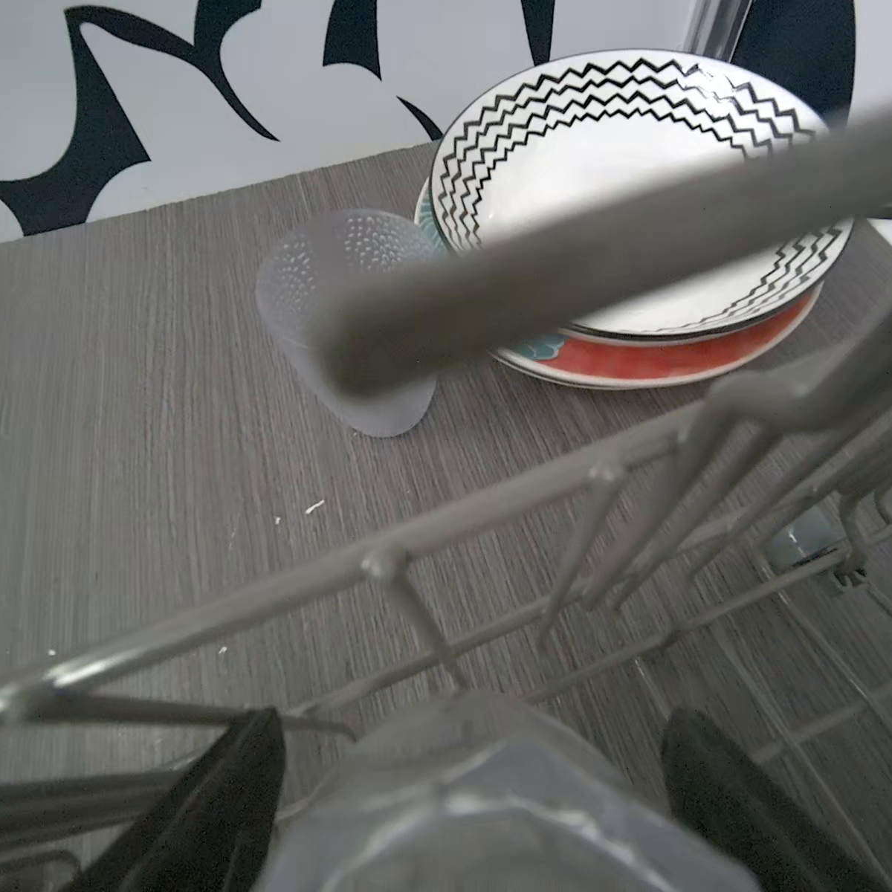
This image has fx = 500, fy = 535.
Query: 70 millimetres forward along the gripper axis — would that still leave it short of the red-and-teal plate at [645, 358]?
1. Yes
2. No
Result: 1
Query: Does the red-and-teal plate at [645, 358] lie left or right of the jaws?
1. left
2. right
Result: 2
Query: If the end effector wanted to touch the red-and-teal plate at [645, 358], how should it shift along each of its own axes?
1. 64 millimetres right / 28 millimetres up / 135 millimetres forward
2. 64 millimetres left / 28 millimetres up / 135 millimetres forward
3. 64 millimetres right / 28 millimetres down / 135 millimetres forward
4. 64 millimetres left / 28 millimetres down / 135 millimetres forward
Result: 1
